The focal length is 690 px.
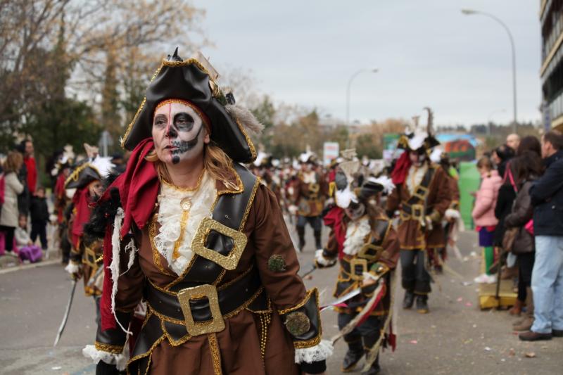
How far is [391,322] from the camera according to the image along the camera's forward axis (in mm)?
6301

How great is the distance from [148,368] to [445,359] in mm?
4098

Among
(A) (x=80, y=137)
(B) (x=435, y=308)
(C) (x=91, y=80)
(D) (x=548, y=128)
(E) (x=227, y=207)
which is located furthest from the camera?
(A) (x=80, y=137)

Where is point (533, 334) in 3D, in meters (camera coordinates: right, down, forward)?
(2.54, 1.48, 6.95)

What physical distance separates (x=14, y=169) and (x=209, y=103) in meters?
9.65

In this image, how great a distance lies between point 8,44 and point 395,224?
906 cm

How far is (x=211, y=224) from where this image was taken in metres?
3.13

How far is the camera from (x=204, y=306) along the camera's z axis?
310 cm

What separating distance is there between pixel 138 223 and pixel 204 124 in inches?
21.8

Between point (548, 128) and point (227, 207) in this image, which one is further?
point (548, 128)

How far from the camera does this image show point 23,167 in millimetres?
12562

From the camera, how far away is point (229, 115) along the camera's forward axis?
3348mm

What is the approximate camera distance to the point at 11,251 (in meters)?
12.4

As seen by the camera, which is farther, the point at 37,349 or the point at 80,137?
the point at 80,137

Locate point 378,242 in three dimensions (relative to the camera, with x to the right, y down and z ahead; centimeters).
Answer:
(88, 50, 630)

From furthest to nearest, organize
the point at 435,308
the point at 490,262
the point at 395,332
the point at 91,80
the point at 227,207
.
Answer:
1. the point at 91,80
2. the point at 490,262
3. the point at 435,308
4. the point at 395,332
5. the point at 227,207

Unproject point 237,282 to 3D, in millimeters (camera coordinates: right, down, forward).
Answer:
(-203, 439, 3189)

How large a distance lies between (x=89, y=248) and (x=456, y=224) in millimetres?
6553

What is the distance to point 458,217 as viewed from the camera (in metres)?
10.2

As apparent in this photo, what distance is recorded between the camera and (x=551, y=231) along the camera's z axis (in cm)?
661

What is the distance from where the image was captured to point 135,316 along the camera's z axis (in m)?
3.53

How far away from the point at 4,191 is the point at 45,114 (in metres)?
16.7
